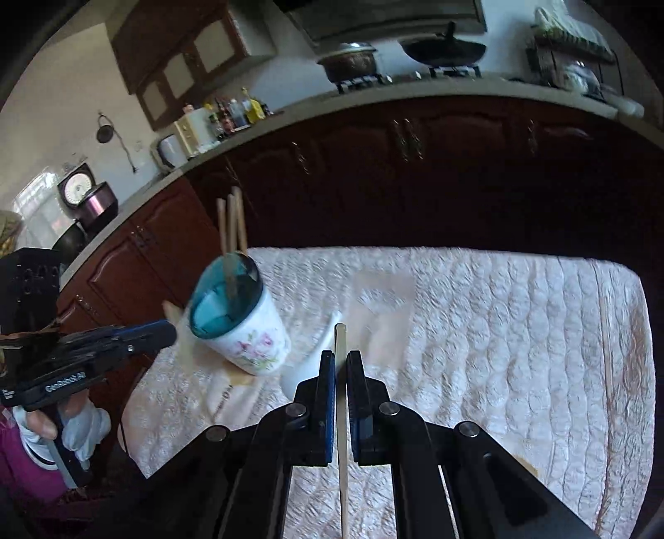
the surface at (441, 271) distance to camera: 32.3cm
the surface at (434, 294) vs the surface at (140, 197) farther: the surface at (140, 197)
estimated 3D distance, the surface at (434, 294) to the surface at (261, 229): 115.3cm
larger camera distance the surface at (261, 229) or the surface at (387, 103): the surface at (261, 229)
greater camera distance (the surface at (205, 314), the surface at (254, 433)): the surface at (205, 314)
